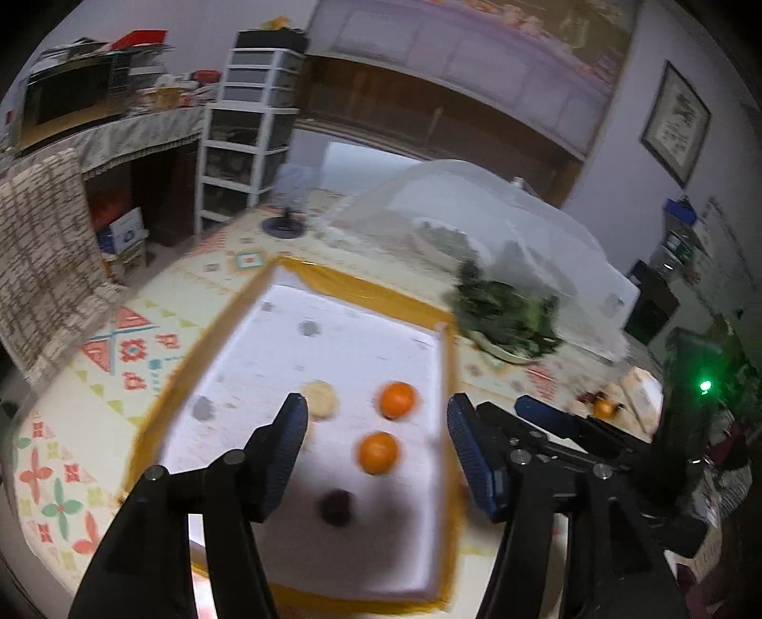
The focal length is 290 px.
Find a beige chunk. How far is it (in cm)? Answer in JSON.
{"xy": [321, 398], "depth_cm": 23.2}
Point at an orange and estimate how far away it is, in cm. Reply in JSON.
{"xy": [376, 450], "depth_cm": 20.8}
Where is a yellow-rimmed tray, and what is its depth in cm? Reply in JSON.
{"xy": [326, 284], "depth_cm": 35.0}
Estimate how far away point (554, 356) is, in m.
0.446
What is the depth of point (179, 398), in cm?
18.8
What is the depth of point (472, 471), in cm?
8.0
